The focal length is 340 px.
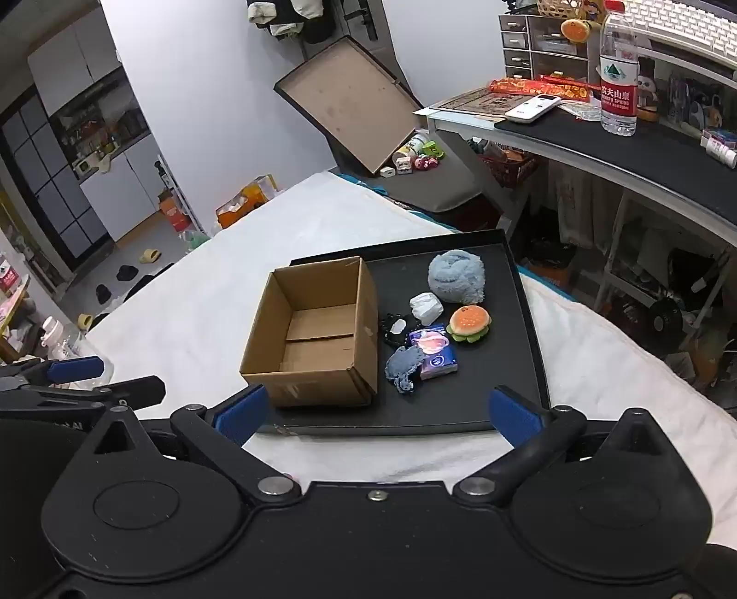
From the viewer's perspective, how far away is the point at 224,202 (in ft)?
5.58

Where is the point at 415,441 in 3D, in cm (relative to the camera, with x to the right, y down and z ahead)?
(4.7, 16.9, 40.5)

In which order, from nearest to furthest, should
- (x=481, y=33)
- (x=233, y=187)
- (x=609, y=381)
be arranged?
1. (x=609, y=381)
2. (x=481, y=33)
3. (x=233, y=187)

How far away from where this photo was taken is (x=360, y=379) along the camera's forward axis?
0.41 m

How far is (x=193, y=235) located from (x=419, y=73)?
1.36 m

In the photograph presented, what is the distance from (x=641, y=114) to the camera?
41.6cm

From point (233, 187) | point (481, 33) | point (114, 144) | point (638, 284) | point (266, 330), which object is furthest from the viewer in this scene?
point (114, 144)

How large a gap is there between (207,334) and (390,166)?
2.402ft

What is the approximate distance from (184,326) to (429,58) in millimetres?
1126

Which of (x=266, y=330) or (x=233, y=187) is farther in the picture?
(x=233, y=187)

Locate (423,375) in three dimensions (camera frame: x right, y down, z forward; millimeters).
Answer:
(60, 91, 448)

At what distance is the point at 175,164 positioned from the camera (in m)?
1.45

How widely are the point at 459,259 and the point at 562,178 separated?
44.7 centimetres

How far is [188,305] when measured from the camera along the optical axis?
2.383ft

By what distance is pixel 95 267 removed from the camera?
2.27 meters

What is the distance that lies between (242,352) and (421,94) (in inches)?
42.84

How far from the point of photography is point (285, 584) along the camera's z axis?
0.113ft

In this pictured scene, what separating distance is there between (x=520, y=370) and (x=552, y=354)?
52mm

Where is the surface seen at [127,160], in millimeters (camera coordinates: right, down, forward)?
(-2029, -1186, 2032)

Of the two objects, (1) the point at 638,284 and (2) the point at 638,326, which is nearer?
(1) the point at 638,284

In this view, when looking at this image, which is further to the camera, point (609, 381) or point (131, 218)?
point (131, 218)

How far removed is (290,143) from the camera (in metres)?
1.75

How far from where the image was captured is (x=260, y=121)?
159.4 cm
